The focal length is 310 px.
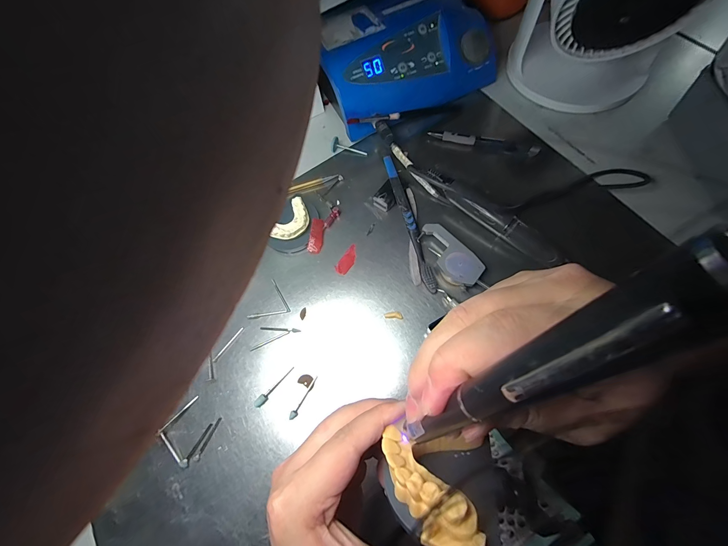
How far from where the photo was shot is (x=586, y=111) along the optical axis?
1.306 feet

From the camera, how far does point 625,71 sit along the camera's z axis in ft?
1.365

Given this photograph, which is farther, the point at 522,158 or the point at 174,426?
the point at 522,158

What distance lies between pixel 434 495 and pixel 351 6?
0.511 meters

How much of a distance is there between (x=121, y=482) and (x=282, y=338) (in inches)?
7.25

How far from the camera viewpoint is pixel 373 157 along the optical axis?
394 millimetres

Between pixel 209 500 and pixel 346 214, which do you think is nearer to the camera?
pixel 209 500

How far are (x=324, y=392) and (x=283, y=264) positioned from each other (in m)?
0.146

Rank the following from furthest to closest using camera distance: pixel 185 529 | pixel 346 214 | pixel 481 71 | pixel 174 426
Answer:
pixel 481 71, pixel 346 214, pixel 174 426, pixel 185 529

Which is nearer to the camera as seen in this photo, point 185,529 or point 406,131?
point 185,529

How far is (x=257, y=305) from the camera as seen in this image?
33.1 cm

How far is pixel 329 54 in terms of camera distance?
14.08 inches

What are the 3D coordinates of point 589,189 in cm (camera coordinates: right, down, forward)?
(26.7, -9.9, 36.1)

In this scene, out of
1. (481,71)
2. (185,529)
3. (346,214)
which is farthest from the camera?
(481,71)

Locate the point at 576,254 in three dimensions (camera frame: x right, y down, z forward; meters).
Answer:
(0.259, -0.023, 0.373)

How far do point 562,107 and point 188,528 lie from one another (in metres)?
0.616

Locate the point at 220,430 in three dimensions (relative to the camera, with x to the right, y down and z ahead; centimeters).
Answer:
(-13.5, 14.8, 28.7)

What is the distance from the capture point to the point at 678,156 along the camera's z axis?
357mm

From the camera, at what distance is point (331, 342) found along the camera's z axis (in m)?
0.312

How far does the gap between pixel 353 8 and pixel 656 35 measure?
354mm

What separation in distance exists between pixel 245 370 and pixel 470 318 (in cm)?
25.7

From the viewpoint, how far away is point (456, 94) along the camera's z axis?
408mm

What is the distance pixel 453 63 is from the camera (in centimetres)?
38.9
